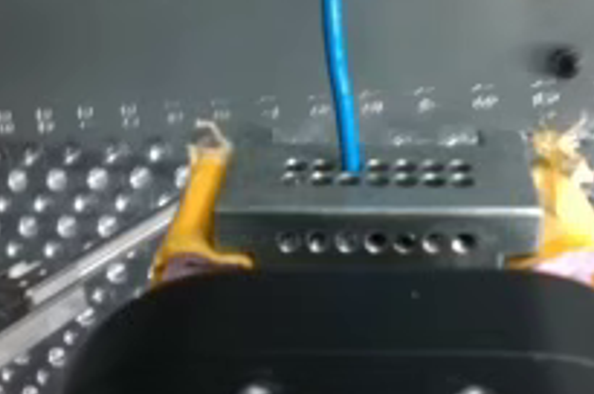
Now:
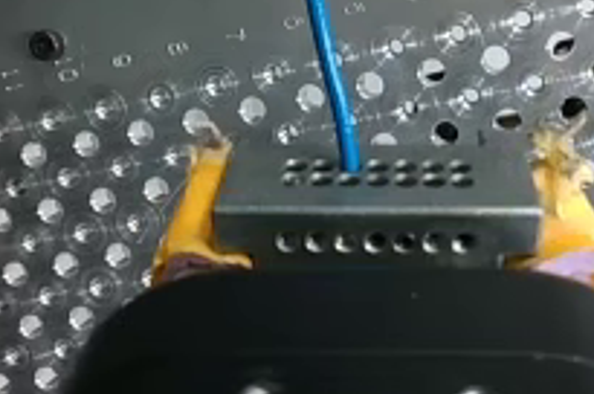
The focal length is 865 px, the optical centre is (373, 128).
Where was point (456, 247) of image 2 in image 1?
moved
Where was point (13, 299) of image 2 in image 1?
hidden
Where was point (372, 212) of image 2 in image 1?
moved
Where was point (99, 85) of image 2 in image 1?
out of view
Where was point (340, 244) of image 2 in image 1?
moved
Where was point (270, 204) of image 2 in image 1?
moved
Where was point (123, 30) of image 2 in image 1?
out of view
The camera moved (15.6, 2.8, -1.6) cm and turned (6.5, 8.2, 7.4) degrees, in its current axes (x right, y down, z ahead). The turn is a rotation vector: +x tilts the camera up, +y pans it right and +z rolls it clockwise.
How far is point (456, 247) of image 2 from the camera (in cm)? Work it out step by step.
In image 1: it moved, so can't triangulate
Depth ~ 11.1 cm
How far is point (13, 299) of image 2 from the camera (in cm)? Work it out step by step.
In image 1: hidden, so can't triangulate
Depth ~ 31.5 cm
